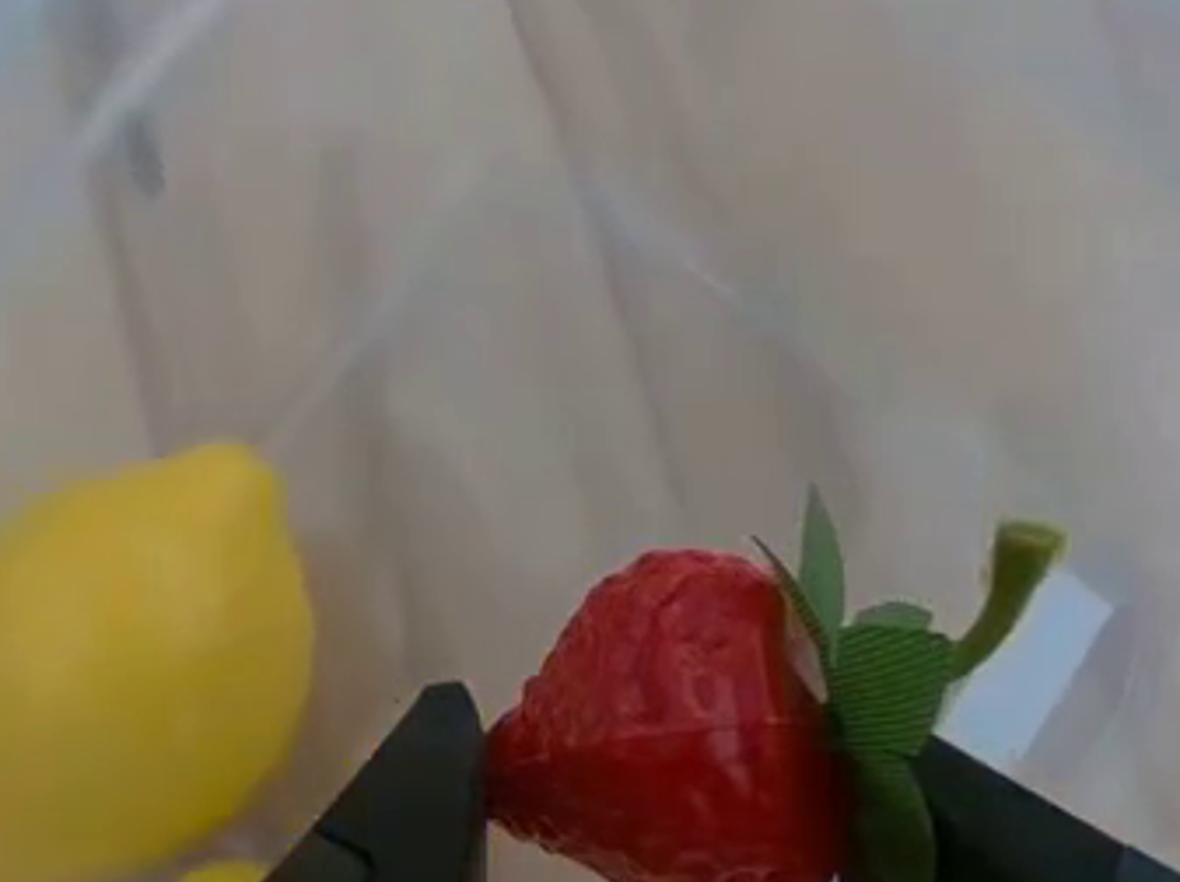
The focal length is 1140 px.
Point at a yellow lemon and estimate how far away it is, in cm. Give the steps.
Location: (113, 670)
Edges: (59, 492), (160, 863)
Span in pixels = sqrt((160 - 59)^2 + (863 - 492)^2) = 385 px
Real span ≈ 4.2 cm
Distance from the camera = focal length * real span / span in pixels = 1140 * 4.2 / 385 = 12.4 cm
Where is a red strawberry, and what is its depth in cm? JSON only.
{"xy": [677, 740], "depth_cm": 9.0}
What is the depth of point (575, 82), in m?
0.17
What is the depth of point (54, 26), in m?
0.17
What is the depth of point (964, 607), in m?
0.16
